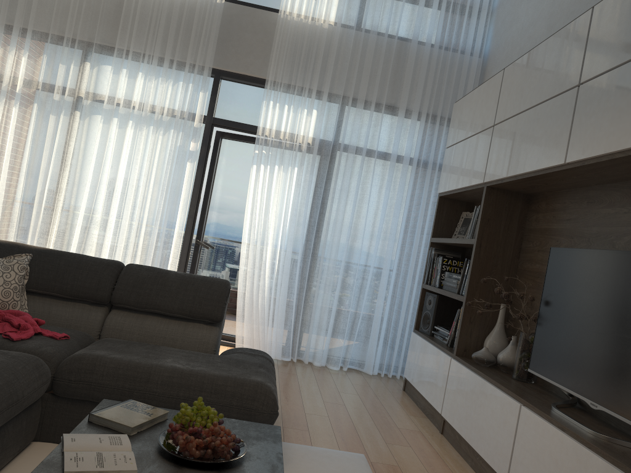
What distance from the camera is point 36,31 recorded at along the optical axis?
15.2 feet

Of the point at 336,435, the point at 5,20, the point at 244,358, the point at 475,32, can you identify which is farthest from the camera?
the point at 475,32

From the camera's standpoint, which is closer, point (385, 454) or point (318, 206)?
point (385, 454)

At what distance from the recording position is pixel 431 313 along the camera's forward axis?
174 inches

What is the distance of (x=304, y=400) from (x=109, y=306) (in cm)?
147

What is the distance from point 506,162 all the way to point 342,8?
238 centimetres

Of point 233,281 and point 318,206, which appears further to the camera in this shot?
point 233,281

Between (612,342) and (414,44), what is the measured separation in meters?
3.42

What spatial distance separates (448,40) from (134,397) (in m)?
4.22

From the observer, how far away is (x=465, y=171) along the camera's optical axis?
4.04 meters

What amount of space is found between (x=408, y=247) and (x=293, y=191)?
119 centimetres

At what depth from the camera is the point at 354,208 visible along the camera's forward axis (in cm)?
493

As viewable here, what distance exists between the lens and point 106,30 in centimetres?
483

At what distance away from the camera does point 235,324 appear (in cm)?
522

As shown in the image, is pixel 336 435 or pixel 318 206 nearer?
pixel 336 435

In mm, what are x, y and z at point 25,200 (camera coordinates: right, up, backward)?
(-2500, 311, -4713)

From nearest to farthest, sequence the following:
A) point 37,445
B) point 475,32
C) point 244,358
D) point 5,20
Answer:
point 37,445
point 244,358
point 5,20
point 475,32

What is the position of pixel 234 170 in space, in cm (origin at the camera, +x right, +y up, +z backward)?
(-78, 64, -526)

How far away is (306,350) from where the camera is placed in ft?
16.0

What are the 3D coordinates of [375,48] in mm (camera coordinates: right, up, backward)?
(551, 1721, -5012)

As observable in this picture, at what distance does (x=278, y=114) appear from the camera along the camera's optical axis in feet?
15.8

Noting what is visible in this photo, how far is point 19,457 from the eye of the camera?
2230 mm

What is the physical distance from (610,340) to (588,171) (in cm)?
81
